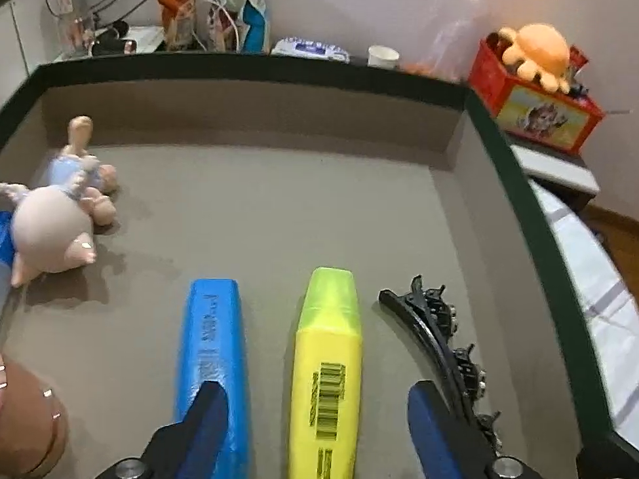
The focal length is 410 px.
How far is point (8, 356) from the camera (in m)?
0.15
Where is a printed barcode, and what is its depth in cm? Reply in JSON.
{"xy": [332, 373], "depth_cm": 15.0}
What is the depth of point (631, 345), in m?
0.20
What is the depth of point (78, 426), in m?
0.14
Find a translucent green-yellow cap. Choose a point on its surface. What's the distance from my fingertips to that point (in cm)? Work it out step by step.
Where the fingertips would meet: pixel (313, 391), depth ≈ 13.1 cm
Translucent green-yellow cap: pixel (329, 305), depth ≈ 16.4 cm
Ahead = object depth − fingertip depth = 16.4 − 13.1 = 3.3 cm
Right of the fingertips ≈ 0.6 cm
Down from the fingertips ≈ -2.7 cm
Total distance = √(ahead² + right² + down²) = √(3.3² + 0.6² + (-2.7)²) = 4.3 cm
